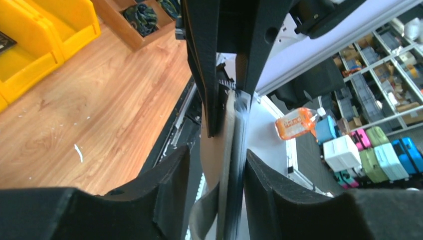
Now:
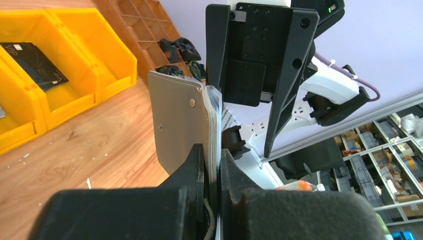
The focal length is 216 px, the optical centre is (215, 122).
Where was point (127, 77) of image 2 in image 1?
[88, 27]
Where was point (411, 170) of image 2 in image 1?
[413, 78]
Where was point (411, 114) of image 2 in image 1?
[416, 19]
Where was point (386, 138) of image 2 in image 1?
[388, 50]
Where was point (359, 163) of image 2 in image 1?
[360, 82]
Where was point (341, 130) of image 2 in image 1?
[339, 47]
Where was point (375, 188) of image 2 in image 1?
[376, 103]
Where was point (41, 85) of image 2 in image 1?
out of view
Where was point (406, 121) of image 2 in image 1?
[410, 27]
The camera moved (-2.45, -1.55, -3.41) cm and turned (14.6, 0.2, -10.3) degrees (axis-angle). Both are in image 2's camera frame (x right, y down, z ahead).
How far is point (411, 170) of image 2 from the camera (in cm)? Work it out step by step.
In image 1: (413, 78)
Lens distortion: small
Corrected for the turn = (413, 78) rotated by (-14.6, -0.2, 10.3) degrees = (412, 169)
Disparity in x = 412 - 411 = 1 px, too small to triangulate
Depth by eye ≈ 398.8 cm
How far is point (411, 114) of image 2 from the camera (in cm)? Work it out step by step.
In image 1: (416, 19)
Lens distortion: small
Corrected for the turn = (416, 19) rotated by (-14.6, -0.2, 10.3) degrees = (412, 114)
Disparity in x = 412 - 411 = 1 px, too small to triangulate
Depth by eye ≈ 457.6 cm
